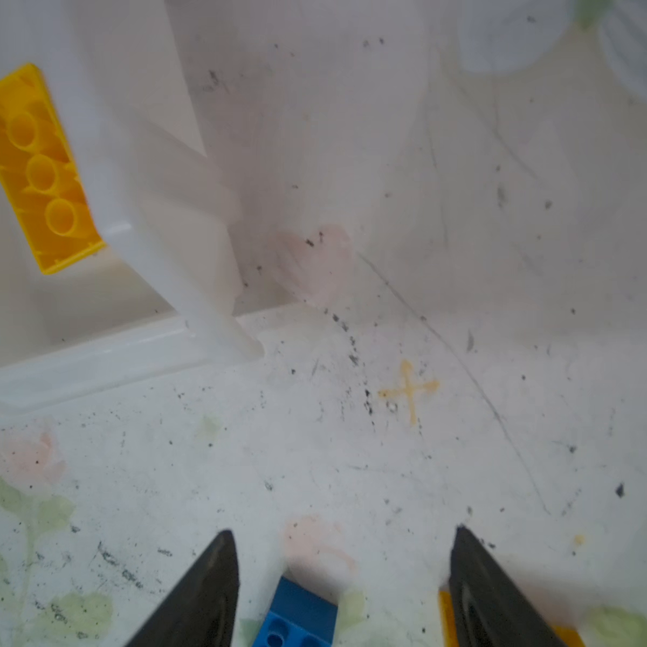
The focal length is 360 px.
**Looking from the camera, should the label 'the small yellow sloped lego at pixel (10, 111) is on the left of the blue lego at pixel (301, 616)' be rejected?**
no

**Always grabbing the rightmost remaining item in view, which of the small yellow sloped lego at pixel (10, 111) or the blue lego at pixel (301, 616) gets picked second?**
the small yellow sloped lego

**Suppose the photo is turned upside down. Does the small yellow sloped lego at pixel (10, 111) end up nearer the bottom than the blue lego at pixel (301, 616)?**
yes

